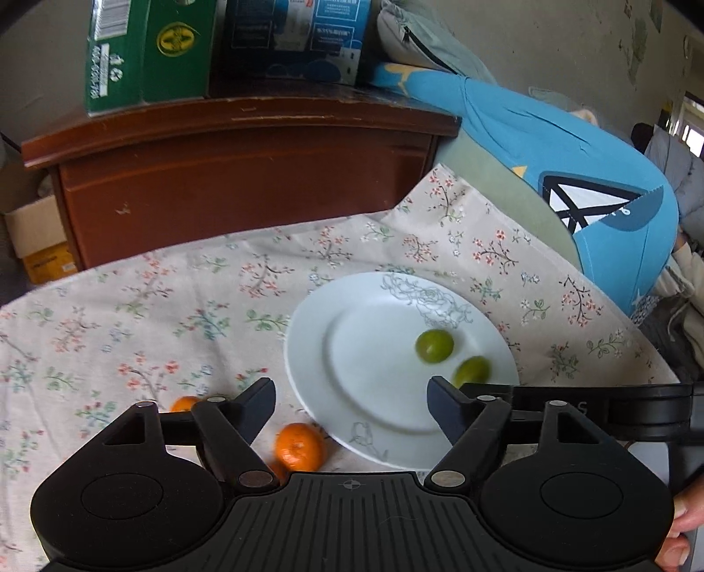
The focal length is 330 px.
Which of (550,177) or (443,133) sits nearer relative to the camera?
(550,177)

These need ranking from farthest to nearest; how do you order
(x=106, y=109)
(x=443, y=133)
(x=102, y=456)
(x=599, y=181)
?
(x=443, y=133) > (x=599, y=181) > (x=106, y=109) > (x=102, y=456)

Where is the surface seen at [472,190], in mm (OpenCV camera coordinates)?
(150, -144, 379)

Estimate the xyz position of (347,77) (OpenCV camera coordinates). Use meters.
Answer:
(-0.009, -0.368, 0.442)

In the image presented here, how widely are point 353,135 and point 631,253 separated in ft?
1.033

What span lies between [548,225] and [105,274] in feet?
1.548

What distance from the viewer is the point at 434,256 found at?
404 mm

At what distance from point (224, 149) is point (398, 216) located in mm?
247

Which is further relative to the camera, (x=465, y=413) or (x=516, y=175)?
(x=516, y=175)

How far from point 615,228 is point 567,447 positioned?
0.283m

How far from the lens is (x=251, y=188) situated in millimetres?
319

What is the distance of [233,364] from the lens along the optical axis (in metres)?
0.244

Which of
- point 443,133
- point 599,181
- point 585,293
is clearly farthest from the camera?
point 443,133

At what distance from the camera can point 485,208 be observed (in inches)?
14.11

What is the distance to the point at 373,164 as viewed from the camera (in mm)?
372

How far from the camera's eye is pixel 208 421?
0.084 m

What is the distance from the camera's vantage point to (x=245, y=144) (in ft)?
0.916

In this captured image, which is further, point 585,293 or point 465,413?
point 585,293

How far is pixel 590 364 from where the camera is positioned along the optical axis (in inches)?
10.93

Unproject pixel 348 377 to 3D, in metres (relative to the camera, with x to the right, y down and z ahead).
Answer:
(-0.004, 0.057, 0.250)

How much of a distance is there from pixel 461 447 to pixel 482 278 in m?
0.338

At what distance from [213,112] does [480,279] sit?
1.115 ft

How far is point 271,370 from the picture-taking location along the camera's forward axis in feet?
0.814
